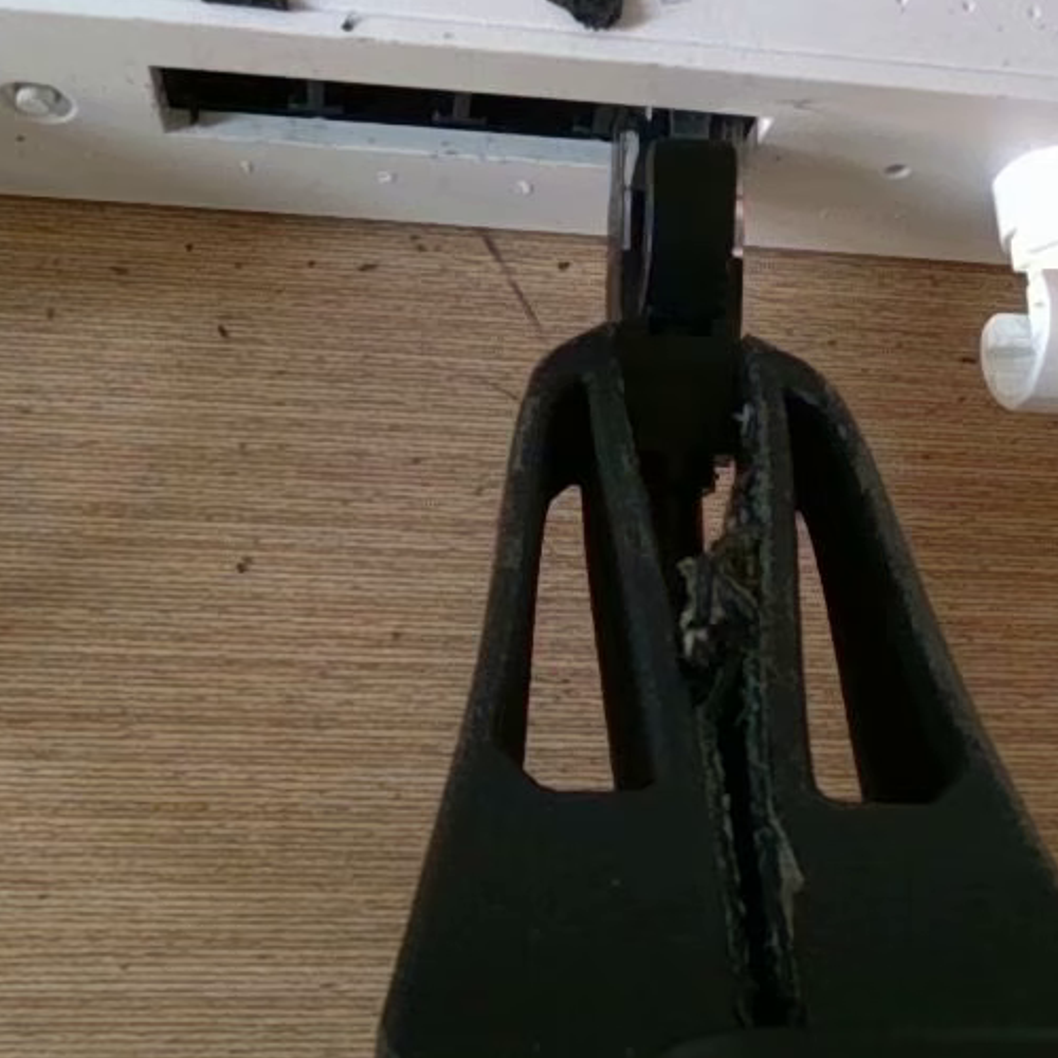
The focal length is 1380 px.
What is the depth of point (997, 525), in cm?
16.1
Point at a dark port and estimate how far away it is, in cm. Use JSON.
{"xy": [193, 89], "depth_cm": 14.1}
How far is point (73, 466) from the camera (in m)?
0.146
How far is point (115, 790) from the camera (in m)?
0.136
